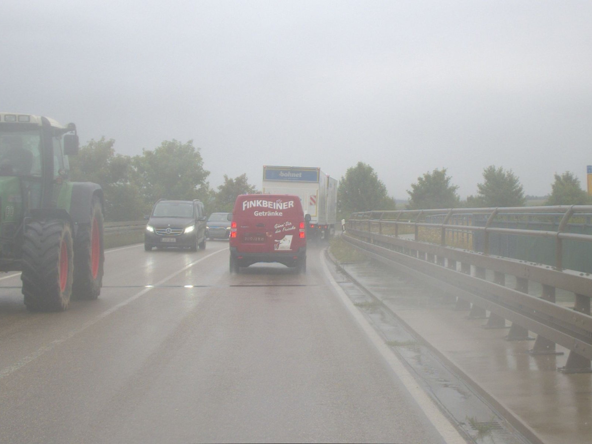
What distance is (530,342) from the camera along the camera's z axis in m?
12.9

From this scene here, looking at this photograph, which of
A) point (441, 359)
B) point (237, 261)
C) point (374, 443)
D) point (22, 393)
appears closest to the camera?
point (374, 443)

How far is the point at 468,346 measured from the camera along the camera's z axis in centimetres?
1285

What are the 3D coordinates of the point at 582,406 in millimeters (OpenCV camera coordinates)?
(1990, 1277, 8831)

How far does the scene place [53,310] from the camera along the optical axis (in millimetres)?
18151

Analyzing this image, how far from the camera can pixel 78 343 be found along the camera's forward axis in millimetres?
13595

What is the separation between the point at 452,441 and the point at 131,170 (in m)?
61.3

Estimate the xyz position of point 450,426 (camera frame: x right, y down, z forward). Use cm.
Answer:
(106, 139, 868)

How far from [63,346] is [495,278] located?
5.60 m

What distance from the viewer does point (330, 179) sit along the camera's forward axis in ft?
182

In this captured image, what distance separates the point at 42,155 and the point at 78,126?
0.79 m

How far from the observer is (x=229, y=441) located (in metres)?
7.98

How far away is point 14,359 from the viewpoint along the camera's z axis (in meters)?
12.1

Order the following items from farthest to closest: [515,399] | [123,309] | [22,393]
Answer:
[123,309] → [22,393] → [515,399]

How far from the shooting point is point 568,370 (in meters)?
10.6

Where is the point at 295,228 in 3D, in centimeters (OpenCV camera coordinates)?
(0, 14, 2936)

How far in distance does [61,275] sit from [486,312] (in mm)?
6370

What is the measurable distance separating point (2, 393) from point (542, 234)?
681 inches

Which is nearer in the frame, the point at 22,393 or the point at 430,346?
the point at 22,393

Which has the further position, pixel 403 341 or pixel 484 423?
pixel 403 341

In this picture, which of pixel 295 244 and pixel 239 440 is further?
pixel 295 244

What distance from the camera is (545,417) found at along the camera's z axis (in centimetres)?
851

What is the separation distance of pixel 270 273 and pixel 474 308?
40.9 feet
